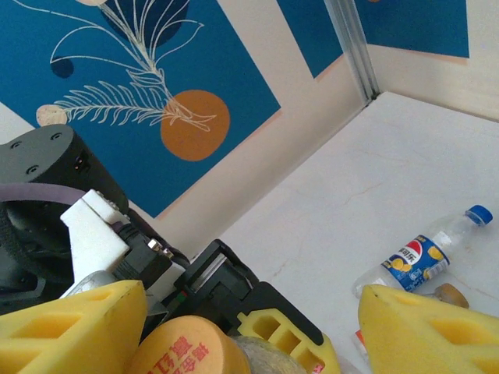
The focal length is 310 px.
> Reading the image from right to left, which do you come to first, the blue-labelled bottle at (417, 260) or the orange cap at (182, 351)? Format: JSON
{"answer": "the blue-labelled bottle"}
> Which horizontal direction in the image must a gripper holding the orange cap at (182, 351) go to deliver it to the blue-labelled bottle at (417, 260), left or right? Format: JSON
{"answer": "right"}
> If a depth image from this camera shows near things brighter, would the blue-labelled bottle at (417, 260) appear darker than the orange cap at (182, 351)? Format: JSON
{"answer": "yes"}
